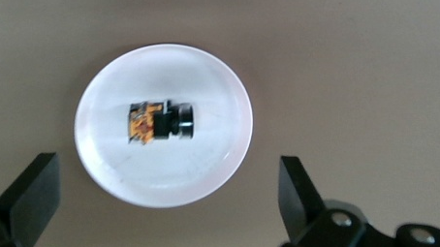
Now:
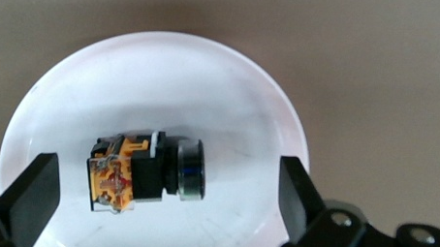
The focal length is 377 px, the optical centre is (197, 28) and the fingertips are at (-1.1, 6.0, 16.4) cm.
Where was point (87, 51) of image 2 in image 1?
[128, 54]
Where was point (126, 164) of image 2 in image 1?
[150, 117]
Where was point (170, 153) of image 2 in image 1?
[174, 112]
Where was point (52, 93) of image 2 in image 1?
[106, 77]
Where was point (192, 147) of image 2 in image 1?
[186, 109]
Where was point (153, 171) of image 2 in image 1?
[164, 121]
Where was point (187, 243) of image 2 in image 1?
[180, 168]
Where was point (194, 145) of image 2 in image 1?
[187, 108]
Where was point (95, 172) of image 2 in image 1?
[132, 121]
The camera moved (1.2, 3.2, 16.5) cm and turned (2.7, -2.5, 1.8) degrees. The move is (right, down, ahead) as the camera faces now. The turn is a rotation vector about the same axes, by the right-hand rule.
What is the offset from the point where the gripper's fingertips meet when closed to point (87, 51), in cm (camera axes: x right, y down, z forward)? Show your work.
In image 1: (128, 54)
Lens distortion: small
With the camera's turn undone = (128, 54) rotated by (-2.7, 2.5, -1.8) degrees = (146, 74)
Shift in x = 146 - 87 = 59 px
Pixels from centre = 146 - 197 = -51 px
Depth = (focal length * move right - pixels from centre * move ahead) / shift = (377 * 1.2 - (-51) * 16.5) / 59 = (452.4 - (-841.5)) / 59 = 1293.9 / 59 = 21.9 cm
Right of the camera = (x - centre x) * depth / focal length = (87 - 197) * 21.9 / 377 = -6.4 cm
Down from the camera = (y - centre y) * depth / focal length = (51 - 28) * 21.9 / 377 = 1.3 cm
Offset = (right, down, depth) - fingertips = (-6.4, 1.3, 21.9) - (-1.1, 6.0, 16.4) = (-5.3, -4.7, 5.5) cm
Between the fingers? no
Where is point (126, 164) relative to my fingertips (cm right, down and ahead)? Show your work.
In image 1: (150, 117)
Lens distortion: small
With the camera's turn undone = (150, 117) rotated by (-2.7, 2.5, -1.8) degrees = (169, 137)
Shift in x = 169 - 126 = 43 px
Pixels from centre = 169 - 197 = -28 px
Depth = (focal length * move right - pixels from centre * move ahead) / shift = (377 * 1.2 - (-28) * 16.5) / 43 = (452.4 - (-462)) / 43 = 914.4 / 43 = 21.3 cm
Right of the camera = (x - centre x) * depth / focal length = (126 - 197) * 21.3 / 377 = -4.0 cm
Down from the camera = (y - centre y) * depth / focal length = (164 - 28) * 21.3 / 377 = 7.7 cm
Offset = (right, down, depth) - fingertips = (-4.0, 7.7, 21.3) - (-1.1, 6.0, 16.4) = (-2.9, 1.7, 4.9) cm
Between the fingers? no
